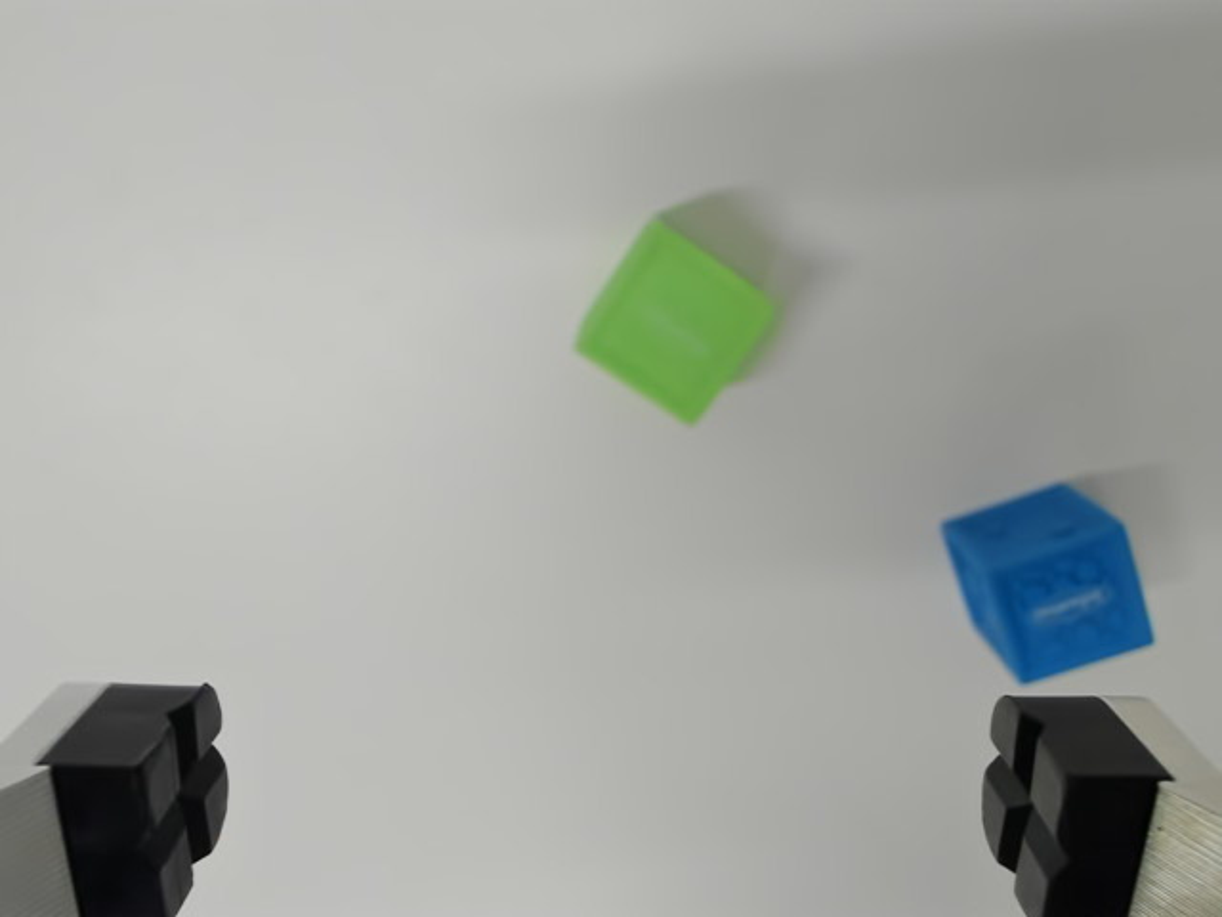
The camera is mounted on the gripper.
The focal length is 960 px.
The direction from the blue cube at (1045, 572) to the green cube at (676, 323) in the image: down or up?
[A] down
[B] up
B

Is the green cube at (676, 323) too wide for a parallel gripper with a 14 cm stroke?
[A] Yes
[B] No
B

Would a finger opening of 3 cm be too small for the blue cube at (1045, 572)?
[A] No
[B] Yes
B

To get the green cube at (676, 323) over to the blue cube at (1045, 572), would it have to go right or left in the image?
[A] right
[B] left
A

